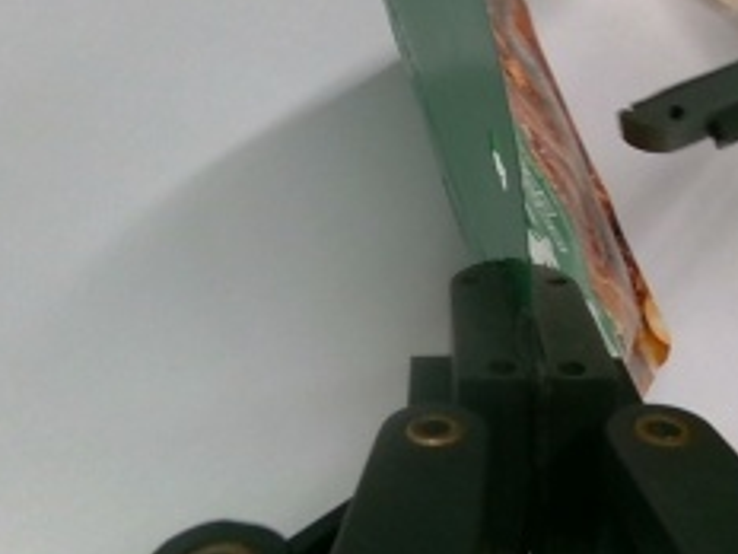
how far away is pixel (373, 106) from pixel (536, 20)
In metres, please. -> 0.087
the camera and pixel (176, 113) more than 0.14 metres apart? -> yes
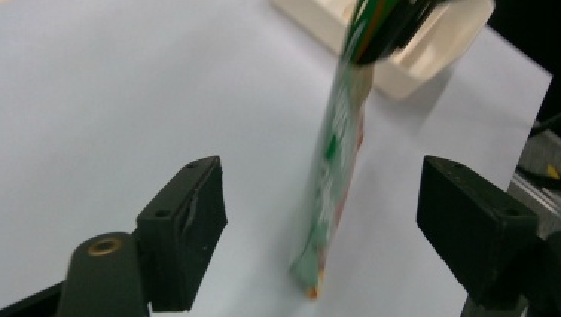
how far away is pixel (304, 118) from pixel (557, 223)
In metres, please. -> 1.910
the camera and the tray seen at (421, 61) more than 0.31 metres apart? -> yes
